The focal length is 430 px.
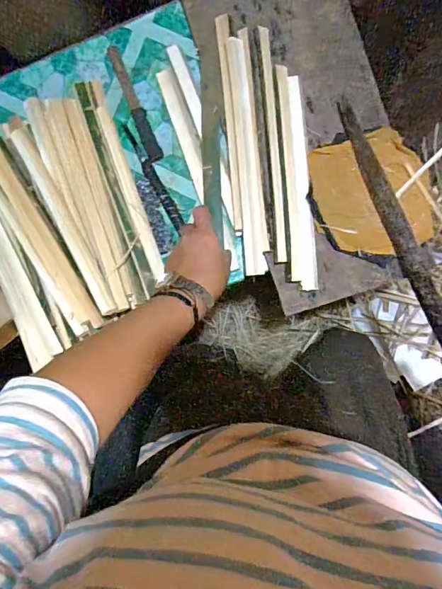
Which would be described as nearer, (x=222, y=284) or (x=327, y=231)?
(x=222, y=284)

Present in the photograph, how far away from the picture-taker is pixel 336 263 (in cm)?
57.4

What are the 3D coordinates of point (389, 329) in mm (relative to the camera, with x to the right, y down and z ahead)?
(349, 73, 886)

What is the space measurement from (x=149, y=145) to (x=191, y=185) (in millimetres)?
85

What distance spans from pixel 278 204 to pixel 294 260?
7.7cm

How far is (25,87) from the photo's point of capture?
24.92 inches

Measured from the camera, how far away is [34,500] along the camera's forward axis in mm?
238

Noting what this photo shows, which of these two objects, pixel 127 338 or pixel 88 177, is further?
pixel 88 177

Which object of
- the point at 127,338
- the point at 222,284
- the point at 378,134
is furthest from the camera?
the point at 378,134

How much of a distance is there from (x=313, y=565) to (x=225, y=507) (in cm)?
5.1

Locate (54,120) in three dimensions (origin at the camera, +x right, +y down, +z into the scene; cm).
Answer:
(-22.6, -23.7, 58.1)

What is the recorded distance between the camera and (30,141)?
57.5 centimetres

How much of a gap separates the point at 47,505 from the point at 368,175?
0.513 meters

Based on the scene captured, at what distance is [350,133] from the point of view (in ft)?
1.857

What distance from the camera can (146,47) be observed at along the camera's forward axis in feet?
2.036

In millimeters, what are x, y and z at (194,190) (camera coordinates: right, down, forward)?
(-38, -149, 606)

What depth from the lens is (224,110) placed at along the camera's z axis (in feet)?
1.893

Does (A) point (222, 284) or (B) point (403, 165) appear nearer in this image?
(A) point (222, 284)

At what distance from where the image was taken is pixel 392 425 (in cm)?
52.0

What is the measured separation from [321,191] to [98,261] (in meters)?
0.312

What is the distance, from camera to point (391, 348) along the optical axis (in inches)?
34.92

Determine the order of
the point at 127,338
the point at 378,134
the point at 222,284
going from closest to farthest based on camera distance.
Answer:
the point at 127,338, the point at 222,284, the point at 378,134

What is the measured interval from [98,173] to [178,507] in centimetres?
46.6
